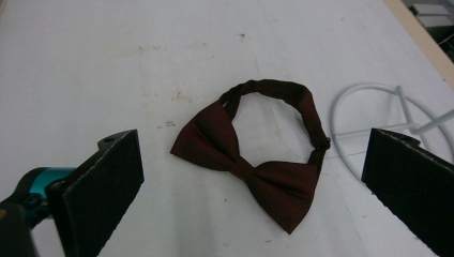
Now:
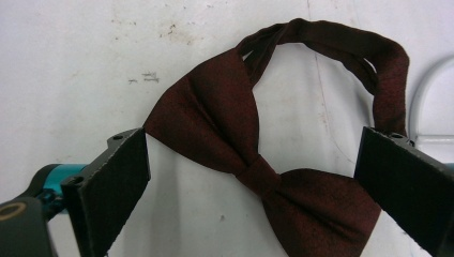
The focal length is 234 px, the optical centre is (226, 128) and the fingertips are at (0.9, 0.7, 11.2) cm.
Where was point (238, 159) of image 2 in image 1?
[228, 159]
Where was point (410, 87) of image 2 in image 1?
[328, 108]
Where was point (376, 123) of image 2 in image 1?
[308, 131]
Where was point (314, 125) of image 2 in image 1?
[272, 139]
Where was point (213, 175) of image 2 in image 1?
[216, 174]
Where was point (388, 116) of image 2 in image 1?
[312, 125]
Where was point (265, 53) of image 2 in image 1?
[235, 101]
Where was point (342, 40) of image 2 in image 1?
[277, 87]
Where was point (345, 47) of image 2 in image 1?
[281, 91]
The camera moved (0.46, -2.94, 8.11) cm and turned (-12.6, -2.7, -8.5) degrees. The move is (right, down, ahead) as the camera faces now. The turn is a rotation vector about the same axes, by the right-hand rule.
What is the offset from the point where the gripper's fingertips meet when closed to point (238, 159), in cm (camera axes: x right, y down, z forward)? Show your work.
Match in image 1: (228, 159)
Lens distortion: small
Corrected for the turn = (228, 159) rotated by (12.6, 2.7, 8.5) degrees = (238, 108)
Parallax in y = 108 - 159 = -51 px
Pixels from centre = 108 - 128 = -20 px
Depth = (focal length * move down - pixels from centre * move ahead) / parallax = (234 * (-2.94) - (-20) * 8.11) / (-51) = (-687.96 - (-162.2)) / (-51) = -525.76 / (-51) = 10.3 cm
Right of the camera = (x - centre x) * depth / focal length = (238 - 226) * 10.3 / 234 = 0.5 cm
Down from the camera = (y - centre y) * depth / focal length = (159 - 128) * 10.3 / 234 = 1.4 cm
From the fingertips = (right, down, depth) - fingertips = (0.5, 1.4, 10.3) - (0.9, 0.7, 11.2) = (-0.4, 0.7, -0.9) cm
Between the fingers? yes
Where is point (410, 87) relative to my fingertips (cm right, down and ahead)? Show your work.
Match in image 1: (328, 108)
Lens distortion: small
Corrected for the turn = (328, 108) rotated by (12.6, 2.7, 8.5) degrees = (351, 71)
Parallax in x = 351 - 410 = -59 px
Pixels from centre = 351 - 226 = 125 px
Depth = (focal length * move right - pixels from centre * move ahead) / parallax = (234 * 0.46 - 125 * 8.11) / (-59) = (107.64 - 1013.75) / (-59) = -906.11 / (-59) = 15.4 cm
Right of the camera: about 12.3 cm
Down from the camera: about -2.7 cm
From the fingertips = (right, down, depth) - fingertips = (12.3, -2.7, 15.4) - (0.9, 0.7, 11.2) = (11.4, -3.4, 4.2) cm
Between the fingers? no
